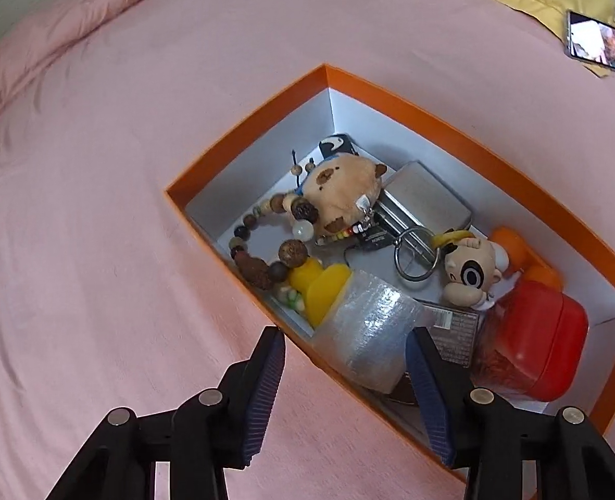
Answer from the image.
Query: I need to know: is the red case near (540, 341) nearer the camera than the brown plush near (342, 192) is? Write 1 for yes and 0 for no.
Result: 1
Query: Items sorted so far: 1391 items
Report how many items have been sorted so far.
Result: 1391 items
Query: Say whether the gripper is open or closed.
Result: The gripper is open.
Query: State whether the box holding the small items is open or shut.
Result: Open at the top
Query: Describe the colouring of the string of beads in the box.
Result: Mixed browns and dark tones, with a pale bead
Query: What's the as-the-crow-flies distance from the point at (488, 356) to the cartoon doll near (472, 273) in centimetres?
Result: The actual distance between the point at (488, 356) and the cartoon doll near (472, 273) is close to 4.4 cm.
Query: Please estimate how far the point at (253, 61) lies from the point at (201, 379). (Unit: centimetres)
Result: Straight-line distance, the point at (253, 61) to the point at (201, 379): 29.8 cm.
